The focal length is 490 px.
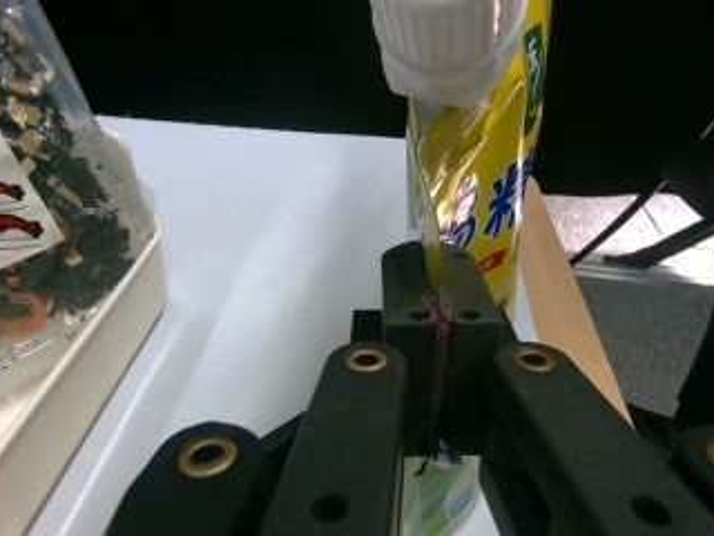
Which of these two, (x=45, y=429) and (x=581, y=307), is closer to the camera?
(x=45, y=429)

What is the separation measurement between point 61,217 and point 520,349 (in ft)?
0.659

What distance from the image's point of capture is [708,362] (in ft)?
1.197

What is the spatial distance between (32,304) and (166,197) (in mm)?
162

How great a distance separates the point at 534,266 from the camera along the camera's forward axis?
1.072ft

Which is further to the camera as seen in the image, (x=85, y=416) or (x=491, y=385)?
(x=85, y=416)

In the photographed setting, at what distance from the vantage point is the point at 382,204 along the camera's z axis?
14.22 inches

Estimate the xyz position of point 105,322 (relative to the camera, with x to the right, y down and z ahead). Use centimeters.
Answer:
(-10.3, 2.3, 20.3)

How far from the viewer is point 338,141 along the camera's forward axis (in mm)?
437

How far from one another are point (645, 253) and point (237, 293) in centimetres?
136.2

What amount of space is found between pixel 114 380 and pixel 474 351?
0.197m

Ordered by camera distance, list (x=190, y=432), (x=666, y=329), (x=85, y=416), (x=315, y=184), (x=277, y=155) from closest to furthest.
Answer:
1. (x=190, y=432)
2. (x=85, y=416)
3. (x=315, y=184)
4. (x=277, y=155)
5. (x=666, y=329)

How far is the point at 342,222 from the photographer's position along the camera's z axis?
0.342 meters

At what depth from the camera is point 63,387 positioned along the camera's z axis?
0.594 feet

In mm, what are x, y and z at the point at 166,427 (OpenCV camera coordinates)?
(-84, 70, 216)

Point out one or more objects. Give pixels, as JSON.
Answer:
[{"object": "white cap", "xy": [440, 45]}]

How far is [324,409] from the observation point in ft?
0.210

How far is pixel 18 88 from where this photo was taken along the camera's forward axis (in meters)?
0.188
